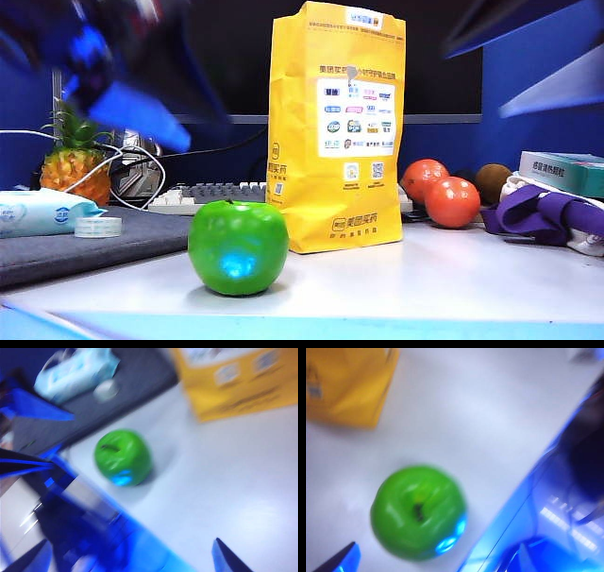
As the crow flies, the bag at 237,380 to the apple at 122,457 is 16.5 centimeters.
distance from the spot at 80,558 to the spot at 83,482 is roughly 12.7 centimeters
The camera sees the bag at 237,380 at a depth of 24.9 centimeters.
In this image, the spot at 42,429 is behind the apple at 122,457 by roughly 21.6 centimeters.
